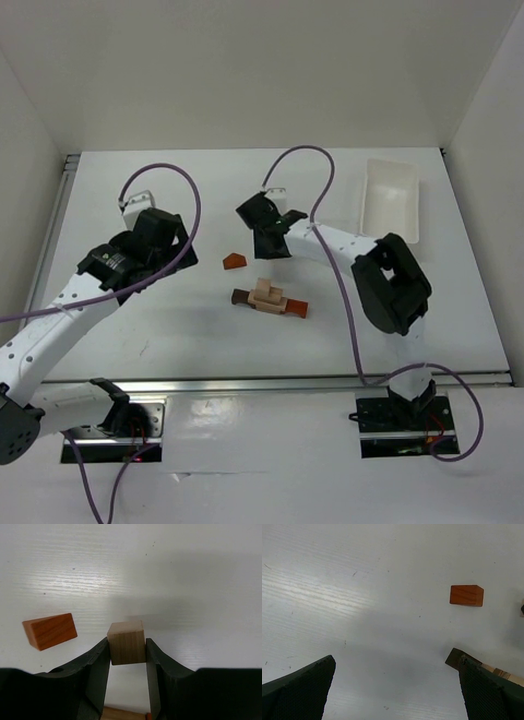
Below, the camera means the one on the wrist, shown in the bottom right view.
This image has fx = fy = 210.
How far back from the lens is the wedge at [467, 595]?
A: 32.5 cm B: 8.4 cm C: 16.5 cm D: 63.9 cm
A
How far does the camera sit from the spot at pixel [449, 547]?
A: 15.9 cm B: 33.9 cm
B
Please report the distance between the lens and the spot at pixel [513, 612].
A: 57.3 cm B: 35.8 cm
B
